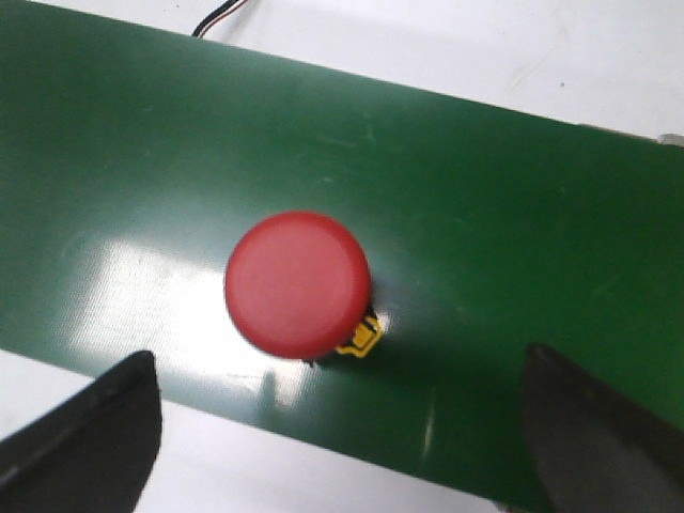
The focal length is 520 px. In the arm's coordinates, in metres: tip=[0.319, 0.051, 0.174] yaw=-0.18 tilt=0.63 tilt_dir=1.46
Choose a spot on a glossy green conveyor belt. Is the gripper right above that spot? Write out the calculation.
Glossy green conveyor belt: at (511, 230)
Where the gripper would land: (363, 388)
Offset right in the picture ≈ 0.060 m
Offset up in the picture ≈ 0.059 m
Picture right, in the arm's axes = (cos(yaw), sin(yaw)) = (cos(-0.18), sin(-0.18)) = (0.984, -0.179)
Picture up, in the arm's axes = (-sin(yaw), cos(yaw)) = (0.179, 0.984)
Move = offset right × picture right + offset up × picture up = 0.060 × (0.984, -0.179) + 0.059 × (0.179, 0.984) = (0.070, 0.047) m
Target = tip + move = (0.319, 0.051) + (0.070, 0.047) = (0.389, 0.098) m
Length of the move = √(0.070² + 0.047²) = 0.084 m
Lined up (within 0.02 m)? 0.084 ≥ 0.02, so no
